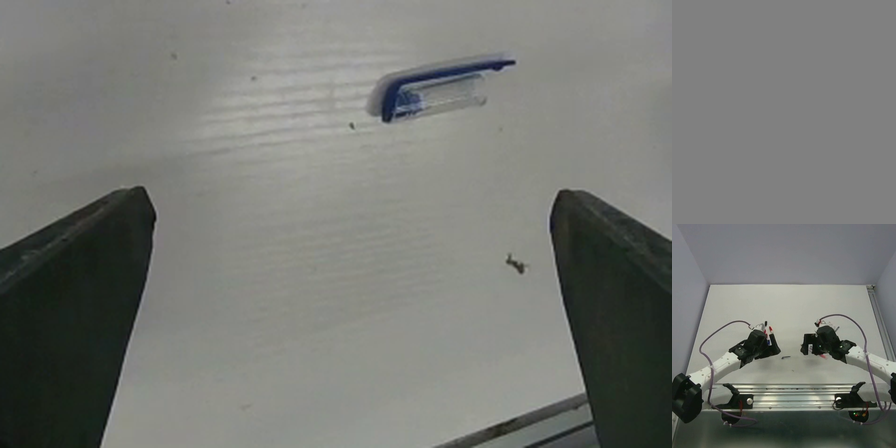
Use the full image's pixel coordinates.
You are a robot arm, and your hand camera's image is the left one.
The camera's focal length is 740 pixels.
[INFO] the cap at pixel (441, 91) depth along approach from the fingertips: 7.6 cm
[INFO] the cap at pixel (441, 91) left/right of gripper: right
